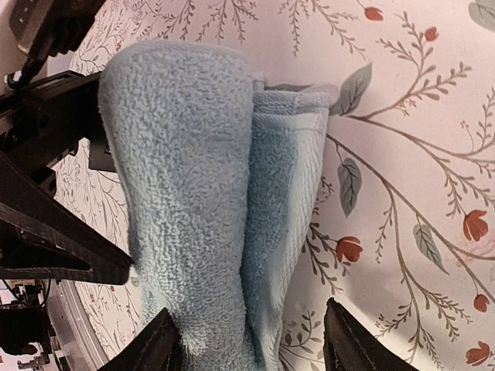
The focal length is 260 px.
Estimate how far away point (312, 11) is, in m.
0.110
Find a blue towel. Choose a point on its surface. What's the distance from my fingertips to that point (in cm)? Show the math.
Where the fingertips would meet: pixel (252, 318), depth ≈ 9.3 cm
Blue towel: pixel (178, 100), depth ≈ 8.9 cm
Forward = object depth - fingertip depth = 8.9 - 9.3 = -0.4 cm
Right of the fingertips ≈ -2.7 cm
Down from the fingertips ≈ -8.2 cm
Straight-line distance = √(forward² + right² + down²) = √((-0.4)² + (-2.7)² + (-8.2)²) = 8.6 cm
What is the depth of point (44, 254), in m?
0.086
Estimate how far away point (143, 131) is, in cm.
8.6
